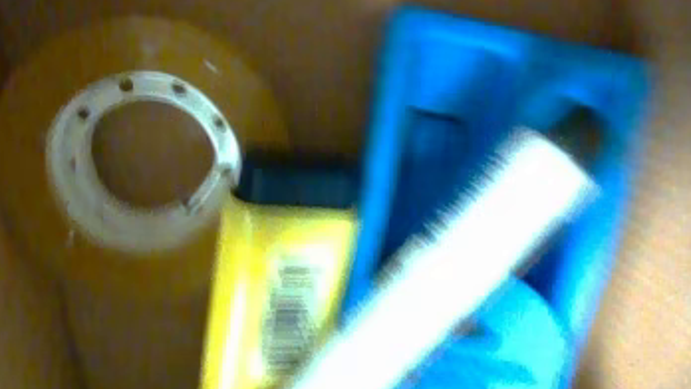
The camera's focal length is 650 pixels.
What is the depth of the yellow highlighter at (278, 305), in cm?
12.3
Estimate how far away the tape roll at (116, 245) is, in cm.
13.2
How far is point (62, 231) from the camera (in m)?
0.129
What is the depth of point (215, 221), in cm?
13.6
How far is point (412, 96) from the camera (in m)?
0.127
